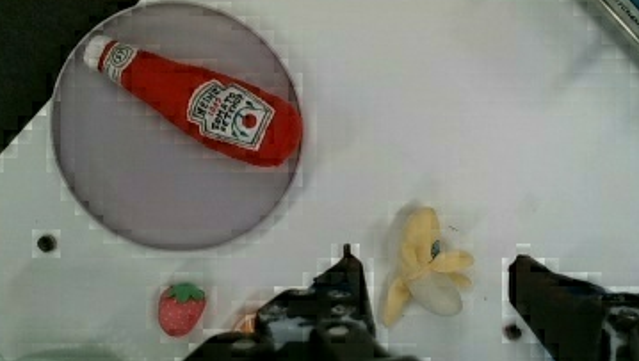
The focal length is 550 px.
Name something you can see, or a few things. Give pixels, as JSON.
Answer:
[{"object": "soft toy banana", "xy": [424, 269]}]

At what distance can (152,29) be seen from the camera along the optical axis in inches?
22.26

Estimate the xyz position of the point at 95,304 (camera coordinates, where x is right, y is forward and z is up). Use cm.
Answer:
(-22.4, 55.6, -12.4)

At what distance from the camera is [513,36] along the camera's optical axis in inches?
21.91

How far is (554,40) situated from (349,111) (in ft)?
0.723

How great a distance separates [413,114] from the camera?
1.829 ft

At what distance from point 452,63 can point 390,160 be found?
11.8cm

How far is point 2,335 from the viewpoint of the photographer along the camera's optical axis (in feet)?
1.822

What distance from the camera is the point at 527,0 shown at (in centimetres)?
55.9

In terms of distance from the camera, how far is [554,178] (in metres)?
0.559

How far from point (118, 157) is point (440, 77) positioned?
33.3cm

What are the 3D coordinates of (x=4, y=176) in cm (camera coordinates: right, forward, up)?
(-31.7, 56.2, 0.4)

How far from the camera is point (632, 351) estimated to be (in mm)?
114

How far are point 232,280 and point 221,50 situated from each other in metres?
0.234

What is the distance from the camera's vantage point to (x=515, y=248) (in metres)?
0.558
